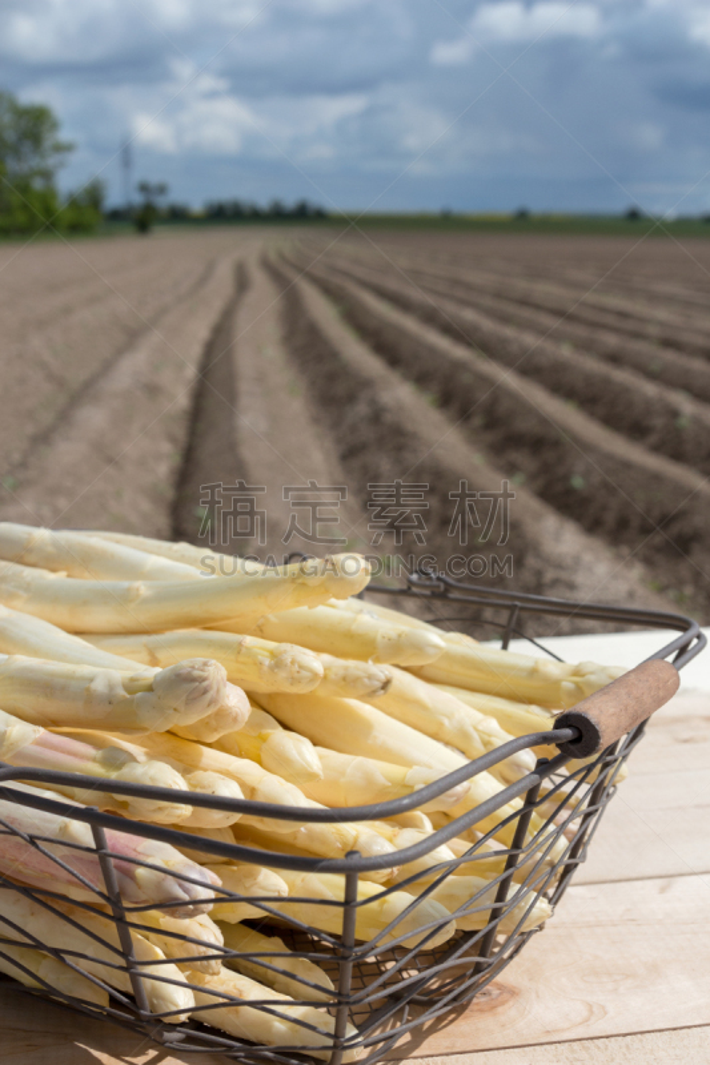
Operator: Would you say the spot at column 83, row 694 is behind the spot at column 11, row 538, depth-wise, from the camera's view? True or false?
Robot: false
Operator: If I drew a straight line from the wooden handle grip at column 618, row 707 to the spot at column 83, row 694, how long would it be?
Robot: 25.2cm
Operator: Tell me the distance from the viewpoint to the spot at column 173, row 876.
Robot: 49.3cm
